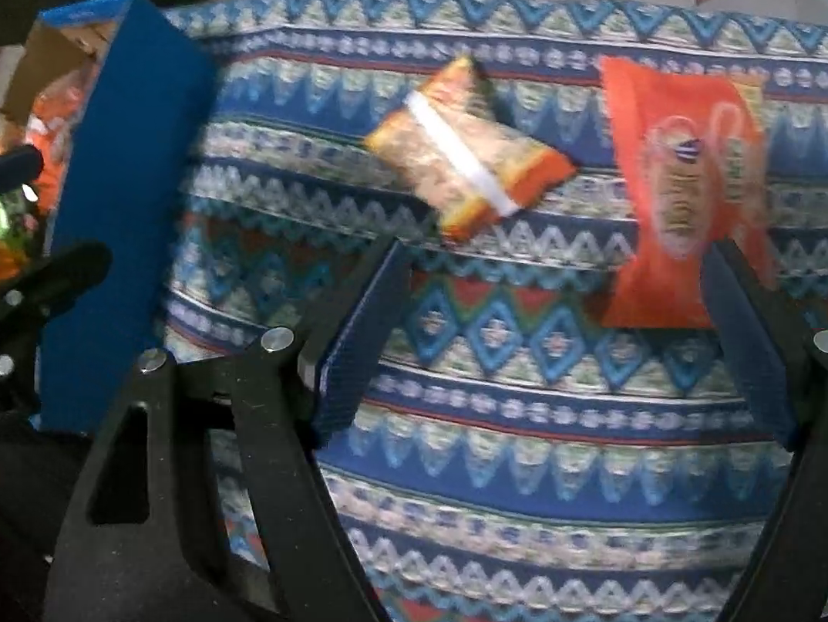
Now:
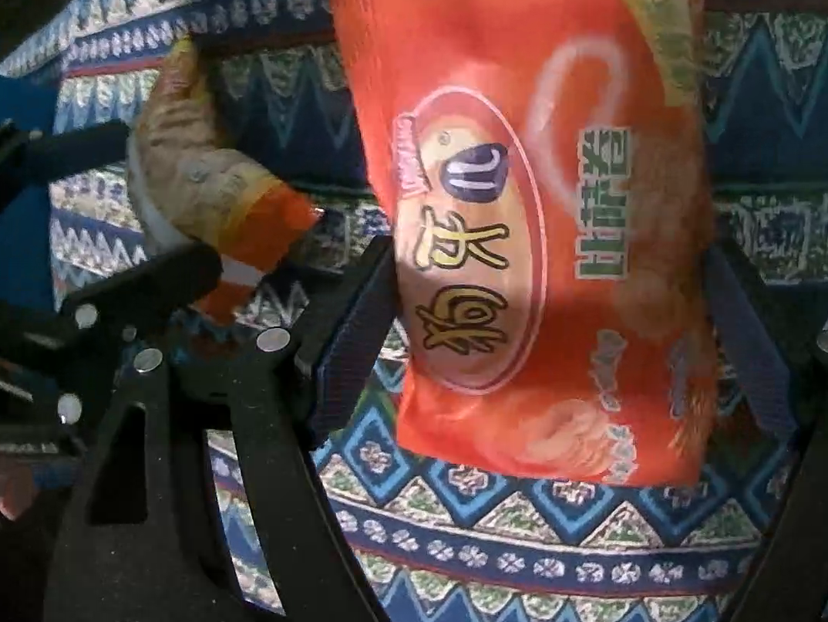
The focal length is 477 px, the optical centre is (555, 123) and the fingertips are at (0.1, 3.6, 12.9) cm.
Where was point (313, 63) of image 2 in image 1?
[556, 94]
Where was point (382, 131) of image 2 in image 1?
[637, 133]
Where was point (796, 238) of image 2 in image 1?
[800, 205]
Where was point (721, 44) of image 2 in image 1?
[767, 114]
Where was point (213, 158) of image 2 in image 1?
[510, 130]
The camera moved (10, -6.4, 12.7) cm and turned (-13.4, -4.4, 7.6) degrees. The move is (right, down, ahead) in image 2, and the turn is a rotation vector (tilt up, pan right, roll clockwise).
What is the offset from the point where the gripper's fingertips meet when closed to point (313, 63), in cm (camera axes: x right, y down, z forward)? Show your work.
Same point in image 1: (556, 94)
Lens distortion: too large to triangulate
Depth ≈ 14.8 cm
Right of the camera ≈ -8.3 cm
Down from the camera ≈ -2.0 cm
From the fingertips = (right, down, depth) - fingertips = (-8.3, -2.0, 14.8) - (0.1, 3.6, 12.9) = (-8.4, -5.6, 1.9) cm
Would the fingertips close on that exact spot? no
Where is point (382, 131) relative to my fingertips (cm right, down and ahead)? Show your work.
Same point in image 1: (637, 133)
Lens distortion: small
Corrected for the turn = (637, 133) rotated by (13.4, 4.4, -7.6) degrees = (671, 5)
Parallax in x = 671 - 382 = 289 px
Pixels from centre = 671 - 555 = 116 px
Depth = (focal length · move right - pixels from centre · move ahead) / parallax = (477 · 10 - 116 · 12.7) / 289 = (4770 - 1473.2) / 289 = 3296.8 / 289 = 11.4 cm
Right of the camera ≈ -4.3 cm
Down from the camera ≈ 0.2 cm
From the fingertips = (right, down, depth) - fingertips = (-4.3, 0.2, 11.4) - (0.1, 3.6, 12.9) = (-4.4, -3.4, -1.5) cm
Would the fingertips close on that exact spot? no
